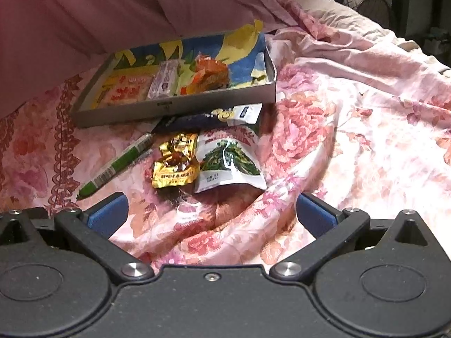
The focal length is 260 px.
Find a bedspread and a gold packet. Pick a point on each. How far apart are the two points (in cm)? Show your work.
Bedspread: pixel (365, 126), depth: about 32.8 cm
Gold packet: pixel (177, 167), depth: about 32.6 cm
Offset in the image plane: about 26.9 cm
Depth offset = 32.8 - 32.6 = 0.2 cm
Straight-line distance = sqrt(offset in the image plane^2 + depth offset^2) = sqrt(26.9^2 + 0.2^2) = 26.9 cm
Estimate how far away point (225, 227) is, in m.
0.263
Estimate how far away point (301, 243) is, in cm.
23.6
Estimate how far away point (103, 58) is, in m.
0.649
